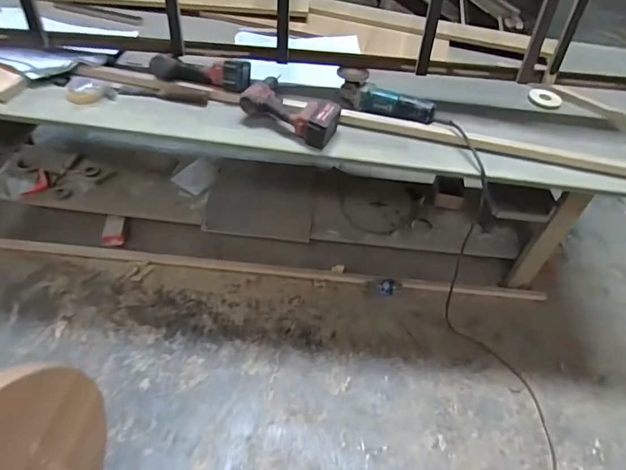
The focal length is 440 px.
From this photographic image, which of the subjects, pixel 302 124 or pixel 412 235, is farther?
pixel 412 235

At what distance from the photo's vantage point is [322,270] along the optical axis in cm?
172.1

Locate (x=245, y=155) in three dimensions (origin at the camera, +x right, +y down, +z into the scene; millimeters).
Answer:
(-314, -369, 2063)

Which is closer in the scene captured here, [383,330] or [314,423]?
[314,423]

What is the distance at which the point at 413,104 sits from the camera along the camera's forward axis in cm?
115.5

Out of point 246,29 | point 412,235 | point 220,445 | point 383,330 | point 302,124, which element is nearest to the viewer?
point 302,124

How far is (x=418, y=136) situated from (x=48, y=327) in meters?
1.325

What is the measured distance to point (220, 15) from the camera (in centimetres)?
143.5

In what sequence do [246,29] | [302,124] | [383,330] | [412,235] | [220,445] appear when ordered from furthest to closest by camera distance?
[412,235] → [383,330] → [246,29] → [220,445] → [302,124]

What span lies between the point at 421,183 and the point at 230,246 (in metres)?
0.839

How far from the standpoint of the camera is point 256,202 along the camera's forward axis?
173.9cm

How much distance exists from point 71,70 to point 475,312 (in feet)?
4.999

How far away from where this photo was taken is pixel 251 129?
1.135 meters

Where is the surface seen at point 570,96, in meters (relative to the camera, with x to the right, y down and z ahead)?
(0.780, -0.421, 1.346)

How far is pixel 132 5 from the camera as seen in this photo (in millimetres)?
1542

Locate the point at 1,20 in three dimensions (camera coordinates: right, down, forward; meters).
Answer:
(-0.904, -0.625, 1.289)

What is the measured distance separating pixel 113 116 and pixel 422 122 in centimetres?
80.2

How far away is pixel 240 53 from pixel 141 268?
905 millimetres

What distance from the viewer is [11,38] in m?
1.166

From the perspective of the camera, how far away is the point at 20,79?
3.694 ft

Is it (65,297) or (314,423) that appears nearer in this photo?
(314,423)

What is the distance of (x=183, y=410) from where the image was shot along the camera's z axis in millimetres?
1343

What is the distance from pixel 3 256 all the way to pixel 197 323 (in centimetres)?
73.2
